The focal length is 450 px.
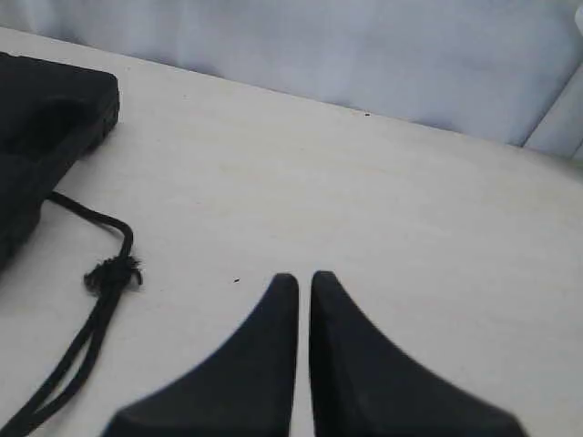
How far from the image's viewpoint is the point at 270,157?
1.684 ft

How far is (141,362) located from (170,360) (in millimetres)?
18

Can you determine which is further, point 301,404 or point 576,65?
point 576,65

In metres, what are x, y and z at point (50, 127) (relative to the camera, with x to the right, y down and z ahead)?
(-0.207, -0.062, 0.391)

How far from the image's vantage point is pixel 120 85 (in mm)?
566

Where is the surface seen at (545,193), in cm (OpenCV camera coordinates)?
(34.2, -0.9, 60.9)

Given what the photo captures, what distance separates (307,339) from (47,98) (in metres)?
0.299

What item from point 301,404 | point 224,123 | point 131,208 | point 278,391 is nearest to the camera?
point 278,391

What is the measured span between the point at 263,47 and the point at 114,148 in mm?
276

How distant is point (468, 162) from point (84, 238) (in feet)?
1.622

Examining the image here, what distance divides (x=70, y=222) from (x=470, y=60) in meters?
0.531

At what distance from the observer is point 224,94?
2.013 feet

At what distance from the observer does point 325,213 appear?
0.455 metres

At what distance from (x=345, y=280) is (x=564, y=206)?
0.378 m

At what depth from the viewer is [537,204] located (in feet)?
1.897

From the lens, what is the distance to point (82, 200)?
38.8 cm

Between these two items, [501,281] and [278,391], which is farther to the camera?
[501,281]

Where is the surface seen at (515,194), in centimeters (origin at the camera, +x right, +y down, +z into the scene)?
(29.0, -0.7, 58.5)

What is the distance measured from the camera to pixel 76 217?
1.215 ft

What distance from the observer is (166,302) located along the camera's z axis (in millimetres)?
327

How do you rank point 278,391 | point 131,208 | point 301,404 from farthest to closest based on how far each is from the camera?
point 131,208
point 301,404
point 278,391

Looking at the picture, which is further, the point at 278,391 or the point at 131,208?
the point at 131,208

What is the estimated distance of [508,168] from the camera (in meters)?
0.639
